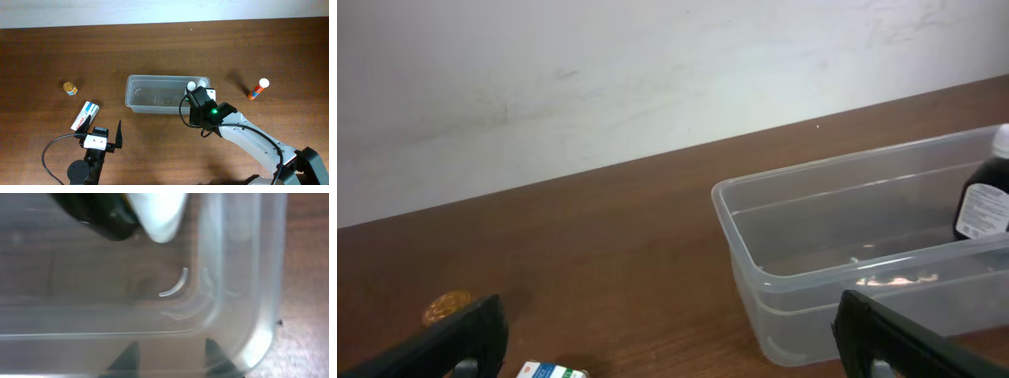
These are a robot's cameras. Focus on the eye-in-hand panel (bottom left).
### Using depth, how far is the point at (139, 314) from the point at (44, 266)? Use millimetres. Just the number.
92

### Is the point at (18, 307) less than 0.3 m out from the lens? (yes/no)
yes

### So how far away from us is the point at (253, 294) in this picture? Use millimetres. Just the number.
150

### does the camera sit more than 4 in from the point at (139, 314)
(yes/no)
yes

